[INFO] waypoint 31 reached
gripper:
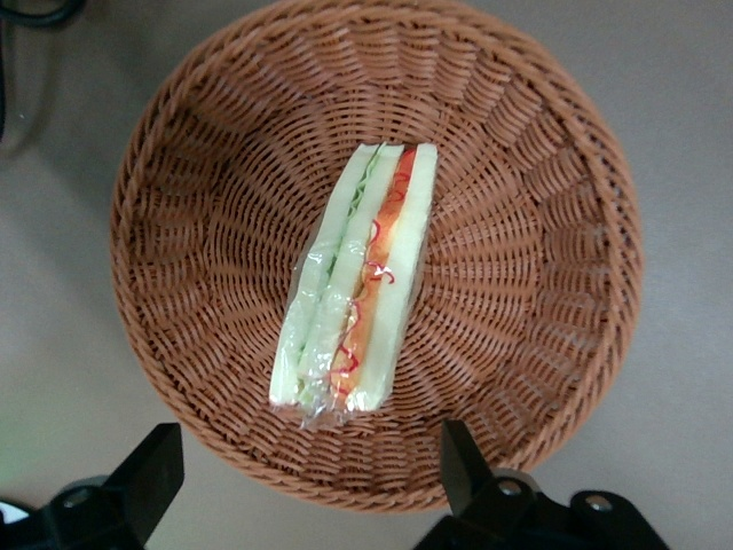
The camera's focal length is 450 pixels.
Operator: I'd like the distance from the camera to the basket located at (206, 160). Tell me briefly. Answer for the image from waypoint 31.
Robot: Roughly 26.9 cm from the viewpoint.
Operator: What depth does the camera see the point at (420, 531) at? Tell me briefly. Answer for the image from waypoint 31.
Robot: That's 34.3 cm.
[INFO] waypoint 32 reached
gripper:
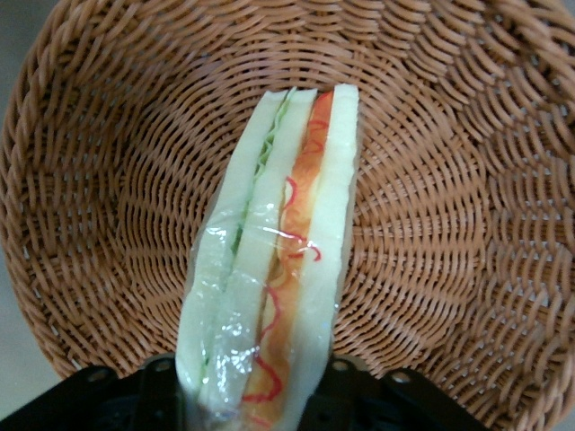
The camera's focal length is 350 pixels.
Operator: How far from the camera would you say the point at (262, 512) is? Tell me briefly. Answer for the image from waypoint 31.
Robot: Roughly 36.0 cm from the viewpoint.
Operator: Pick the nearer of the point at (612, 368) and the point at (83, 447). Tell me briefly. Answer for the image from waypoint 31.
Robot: That's the point at (612, 368).
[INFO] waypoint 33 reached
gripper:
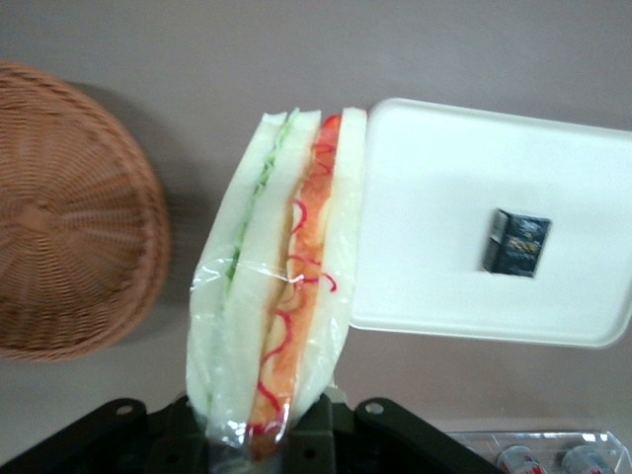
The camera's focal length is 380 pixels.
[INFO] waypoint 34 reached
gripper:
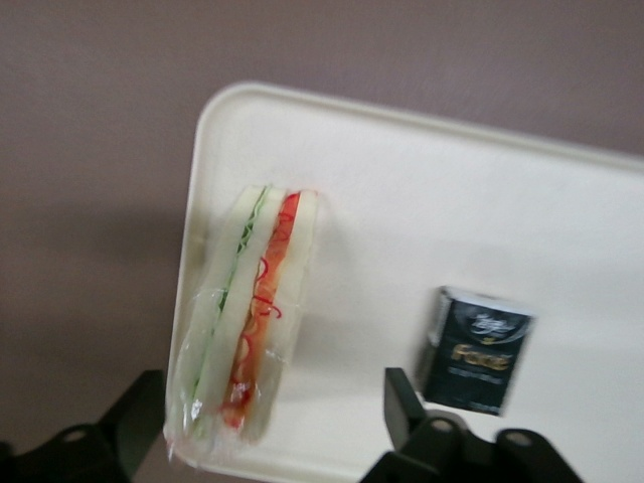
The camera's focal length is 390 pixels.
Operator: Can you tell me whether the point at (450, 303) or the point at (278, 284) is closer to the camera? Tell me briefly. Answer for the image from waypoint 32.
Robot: The nearer one is the point at (278, 284).
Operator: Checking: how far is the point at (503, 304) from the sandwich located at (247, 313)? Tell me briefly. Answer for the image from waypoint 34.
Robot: 16.7 cm
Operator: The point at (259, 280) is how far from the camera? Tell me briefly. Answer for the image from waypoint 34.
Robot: It's about 20.1 cm away.
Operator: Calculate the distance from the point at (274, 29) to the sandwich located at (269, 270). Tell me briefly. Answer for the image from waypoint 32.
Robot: I'd say 12.9 cm.
